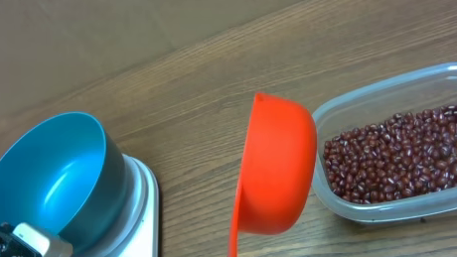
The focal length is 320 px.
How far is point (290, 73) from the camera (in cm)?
42.2
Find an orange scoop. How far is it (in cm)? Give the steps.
Pixel: (279, 150)
Endpoints: (238, 187), (305, 199)
Size in the image = √((305 − 238)² + (199 − 187)²) = 68 px
Actual size ≈ 2.7 cm
Distance = focal length × actual size / size in the image = 320 × 2.7 / 68 = 12.7 cm
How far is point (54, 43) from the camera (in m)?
0.52
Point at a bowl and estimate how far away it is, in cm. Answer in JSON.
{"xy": [454, 82], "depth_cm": 26.6}
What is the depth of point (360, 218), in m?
0.23
